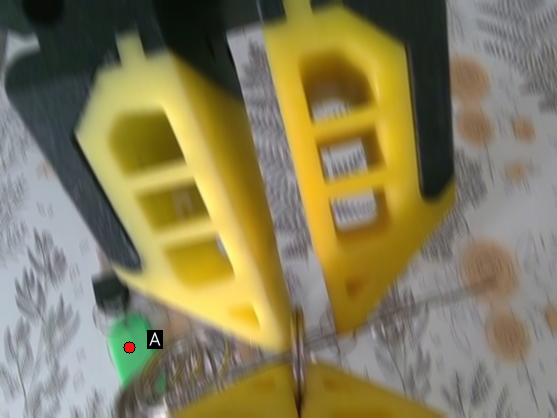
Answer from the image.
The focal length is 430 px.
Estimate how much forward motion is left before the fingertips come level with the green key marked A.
108 millimeters
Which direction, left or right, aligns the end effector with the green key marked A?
Left
